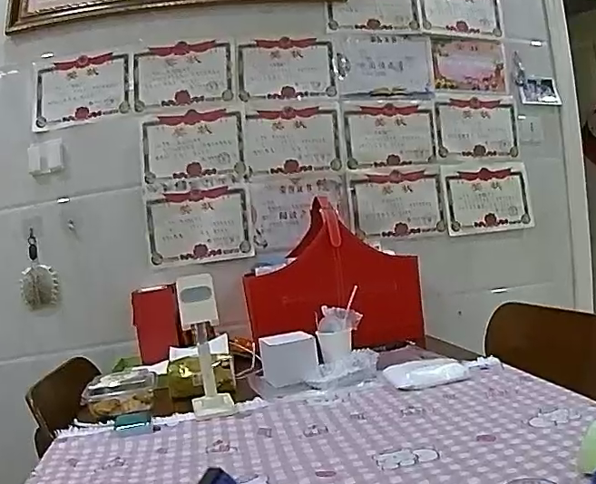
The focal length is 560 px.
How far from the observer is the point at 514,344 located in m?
1.14

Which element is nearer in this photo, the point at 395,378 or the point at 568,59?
the point at 395,378

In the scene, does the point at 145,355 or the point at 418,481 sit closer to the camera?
the point at 418,481

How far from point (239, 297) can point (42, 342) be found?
22.03 inches

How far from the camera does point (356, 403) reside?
2.881 feet

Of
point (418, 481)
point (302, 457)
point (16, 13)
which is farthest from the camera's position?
point (16, 13)

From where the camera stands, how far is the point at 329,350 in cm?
109.2

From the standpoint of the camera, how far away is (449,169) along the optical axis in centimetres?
155.5

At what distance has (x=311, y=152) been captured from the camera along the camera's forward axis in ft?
4.92

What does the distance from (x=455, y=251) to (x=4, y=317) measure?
1.28 m

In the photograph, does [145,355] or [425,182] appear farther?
[425,182]

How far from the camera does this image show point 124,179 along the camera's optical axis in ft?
4.68

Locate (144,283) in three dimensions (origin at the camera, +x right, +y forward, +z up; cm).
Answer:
(-40.3, 142.9, -9.7)

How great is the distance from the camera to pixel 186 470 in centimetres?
68.0

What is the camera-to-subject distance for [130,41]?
1431mm

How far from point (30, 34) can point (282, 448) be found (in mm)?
1334

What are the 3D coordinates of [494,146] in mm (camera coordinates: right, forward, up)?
(571, 1578, 296)

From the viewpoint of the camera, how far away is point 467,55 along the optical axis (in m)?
1.57

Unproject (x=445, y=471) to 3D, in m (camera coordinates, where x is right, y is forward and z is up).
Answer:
(0.161, 0.572, -0.256)

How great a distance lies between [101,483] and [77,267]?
85.2cm

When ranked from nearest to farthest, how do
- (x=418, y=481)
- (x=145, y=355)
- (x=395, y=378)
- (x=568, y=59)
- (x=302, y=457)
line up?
(x=418, y=481)
(x=302, y=457)
(x=395, y=378)
(x=145, y=355)
(x=568, y=59)

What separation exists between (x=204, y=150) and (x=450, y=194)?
0.69 metres

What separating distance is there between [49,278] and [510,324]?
1165 millimetres
